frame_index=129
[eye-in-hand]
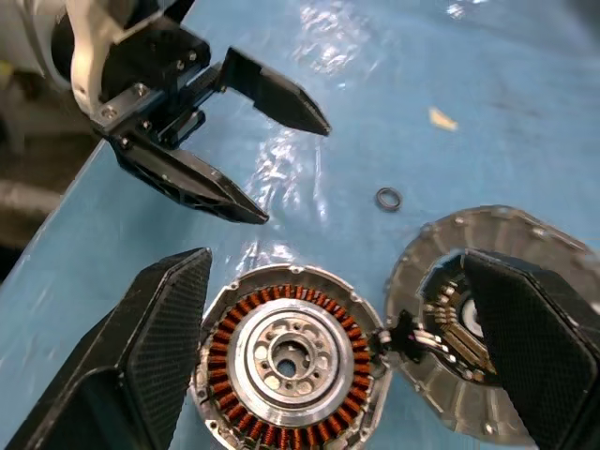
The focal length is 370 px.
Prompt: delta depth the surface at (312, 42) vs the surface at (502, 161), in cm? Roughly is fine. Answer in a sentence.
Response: I'd say 6 centimeters.

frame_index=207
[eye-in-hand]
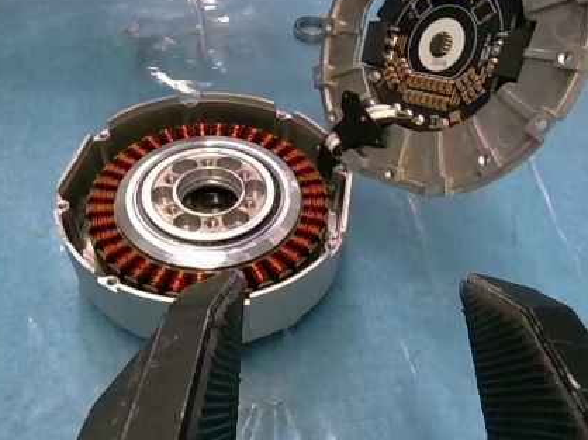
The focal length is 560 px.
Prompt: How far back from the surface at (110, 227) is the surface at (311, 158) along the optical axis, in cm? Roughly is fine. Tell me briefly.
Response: Approximately 3 centimeters.

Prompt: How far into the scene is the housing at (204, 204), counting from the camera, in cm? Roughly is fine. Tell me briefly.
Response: 19 centimeters.

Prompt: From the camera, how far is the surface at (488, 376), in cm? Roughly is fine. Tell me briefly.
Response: About 9 centimeters from the camera.

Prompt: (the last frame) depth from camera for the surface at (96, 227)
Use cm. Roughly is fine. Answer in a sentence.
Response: I'd say 17 centimeters.

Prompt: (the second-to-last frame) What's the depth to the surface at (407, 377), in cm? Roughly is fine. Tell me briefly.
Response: 17 centimeters or so.

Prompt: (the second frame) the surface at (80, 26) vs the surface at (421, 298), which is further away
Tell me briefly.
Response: The surface at (80, 26).

